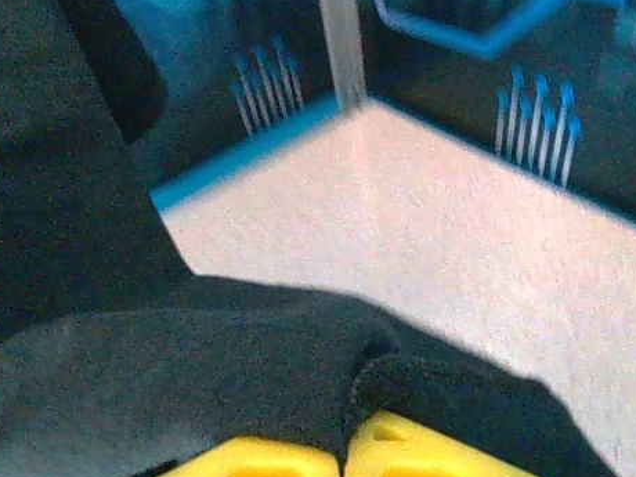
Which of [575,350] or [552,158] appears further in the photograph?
[552,158]

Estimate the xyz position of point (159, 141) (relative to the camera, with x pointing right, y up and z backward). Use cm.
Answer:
(-23.9, 14.7, -82.7)

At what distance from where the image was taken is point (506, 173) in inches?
29.48

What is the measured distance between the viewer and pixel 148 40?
29.38 inches

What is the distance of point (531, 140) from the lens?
732 mm

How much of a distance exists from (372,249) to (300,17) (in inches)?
16.70

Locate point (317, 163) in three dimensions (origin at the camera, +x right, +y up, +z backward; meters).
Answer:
(-0.001, 0.115, -0.835)

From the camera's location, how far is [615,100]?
0.60 meters

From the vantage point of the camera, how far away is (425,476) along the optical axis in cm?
7.1

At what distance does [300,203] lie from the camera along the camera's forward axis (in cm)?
77.2

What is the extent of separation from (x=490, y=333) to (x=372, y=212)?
0.24 metres

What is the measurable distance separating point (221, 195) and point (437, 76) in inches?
14.66

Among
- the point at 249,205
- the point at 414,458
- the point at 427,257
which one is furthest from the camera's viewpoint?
the point at 249,205

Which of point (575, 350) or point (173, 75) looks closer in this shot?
point (575, 350)

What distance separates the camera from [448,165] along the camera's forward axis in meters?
0.78

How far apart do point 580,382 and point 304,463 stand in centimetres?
52.3

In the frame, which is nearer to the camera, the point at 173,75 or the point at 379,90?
the point at 173,75

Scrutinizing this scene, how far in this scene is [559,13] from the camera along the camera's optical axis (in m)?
0.60

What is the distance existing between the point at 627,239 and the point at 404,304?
0.28 m

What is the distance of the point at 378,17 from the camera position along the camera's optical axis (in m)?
0.85

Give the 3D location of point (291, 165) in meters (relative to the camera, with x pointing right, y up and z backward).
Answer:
(-0.041, 0.114, -0.843)

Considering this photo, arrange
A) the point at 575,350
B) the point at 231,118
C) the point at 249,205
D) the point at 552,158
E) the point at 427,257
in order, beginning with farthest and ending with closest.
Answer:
the point at 231,118 → the point at 249,205 → the point at 552,158 → the point at 427,257 → the point at 575,350

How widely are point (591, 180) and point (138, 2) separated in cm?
63.5
